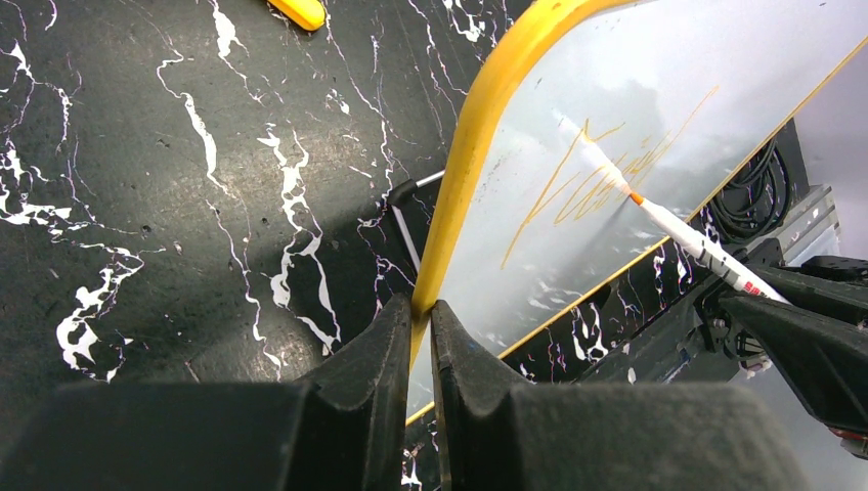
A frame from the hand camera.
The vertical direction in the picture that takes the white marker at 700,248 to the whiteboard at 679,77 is up.
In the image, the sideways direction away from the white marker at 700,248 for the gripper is left.
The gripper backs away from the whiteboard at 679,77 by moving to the left.
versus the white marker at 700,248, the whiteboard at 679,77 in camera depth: closer
